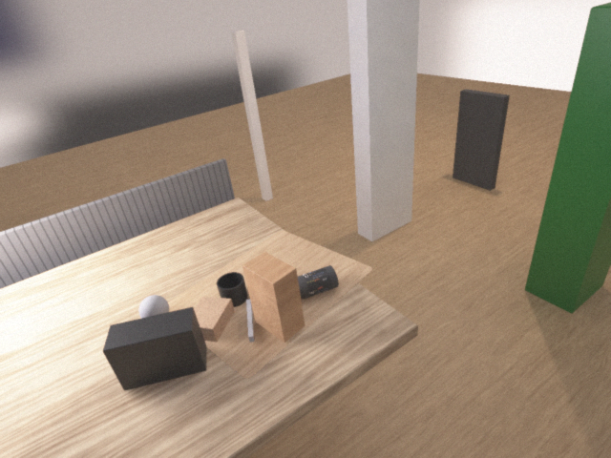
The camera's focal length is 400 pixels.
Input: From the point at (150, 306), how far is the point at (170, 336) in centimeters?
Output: About 16 cm.
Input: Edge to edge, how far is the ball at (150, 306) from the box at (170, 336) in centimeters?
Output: About 8 cm.
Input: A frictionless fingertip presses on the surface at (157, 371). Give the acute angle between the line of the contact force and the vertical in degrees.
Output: About 90°.
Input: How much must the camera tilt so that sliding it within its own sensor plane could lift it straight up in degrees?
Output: About 32°.
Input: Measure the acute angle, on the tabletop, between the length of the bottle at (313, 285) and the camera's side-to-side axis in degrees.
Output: About 23°.
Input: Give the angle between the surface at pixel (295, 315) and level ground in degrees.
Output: About 90°.
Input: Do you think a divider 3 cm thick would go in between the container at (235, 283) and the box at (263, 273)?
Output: Yep.
